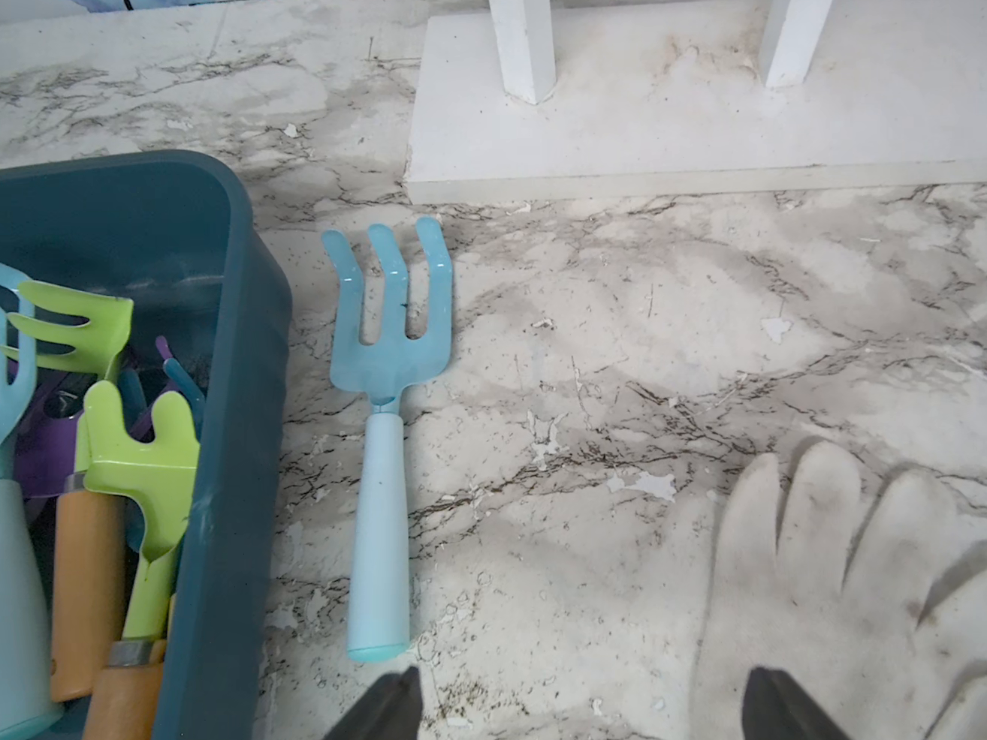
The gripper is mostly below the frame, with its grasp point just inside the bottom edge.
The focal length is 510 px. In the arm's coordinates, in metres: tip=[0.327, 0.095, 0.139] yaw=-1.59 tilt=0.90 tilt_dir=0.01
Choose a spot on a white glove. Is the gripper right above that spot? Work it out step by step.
White glove: at (858, 579)
Where the gripper would land: (580, 686)
Error right in the picture: about 0.121 m
Error up in the picture: about 0.040 m
Picture right, in the arm's axes = (cos(yaw), sin(yaw)) = (cos(-1.59), sin(-1.59)) = (-0.019, -1.000)
Picture up, in the arm's axes = (-sin(yaw), cos(yaw)) = (1.000, -0.019)
Move = error right * picture right + error up * picture up = 0.121 * (-0.019, -1.000) + 0.040 * (1.000, -0.019) = (0.038, -0.122) m
Goal = tip + move = (0.327, 0.095) + (0.038, -0.122) = (0.365, -0.027) m
Distance to move = sqrt(0.038^2 + (-0.122)^2) = 0.128 m
Lined up (within 0.02 m)? 0.128 >= 0.02, so no
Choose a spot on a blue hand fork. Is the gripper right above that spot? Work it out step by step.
Blue hand fork: at (384, 408)
Where the gripper would land: (580, 686)
Error right in the picture: about -0.094 m
Error up in the picture: about 0.113 m
Picture right, in the arm's axes = (cos(yaw), sin(yaw)) = (cos(-1.59), sin(-1.59)) = (-0.019, -1.000)
Picture up, in the arm's axes = (-sin(yaw), cos(yaw)) = (1.000, -0.019)
Move = error right * picture right + error up * picture up = -0.094 * (-0.019, -1.000) + 0.113 * (1.000, -0.019) = (0.115, 0.092) m
Goal = tip + move = (0.327, 0.095) + (0.115, 0.092) = (0.442, 0.187) m
Distance to move = sqrt(0.115^2 + 0.092^2) = 0.147 m
Lined up (within 0.02 m)? 0.147 >= 0.02, so no
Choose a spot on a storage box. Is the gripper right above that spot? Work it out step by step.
Storage box: at (78, 181)
Where the gripper would land: (580, 686)
Error right in the picture: about -0.239 m
Error up in the picture: about 0.202 m
Picture right, in the arm's axes = (cos(yaw), sin(yaw)) = (cos(-1.59), sin(-1.59)) = (-0.019, -1.000)
Picture up, in the arm's axes = (-sin(yaw), cos(yaw)) = (1.000, -0.019)
Move = error right * picture right + error up * picture up = -0.239 * (-0.019, -1.000) + 0.202 * (1.000, -0.019) = (0.207, 0.235) m
Goal = tip + move = (0.327, 0.095) + (0.207, 0.235) = (0.534, 0.330) m
Distance to move = sqrt(0.207^2 + 0.235^2) = 0.313 m
Lined up (within 0.02 m)? 0.313 >= 0.02, so no
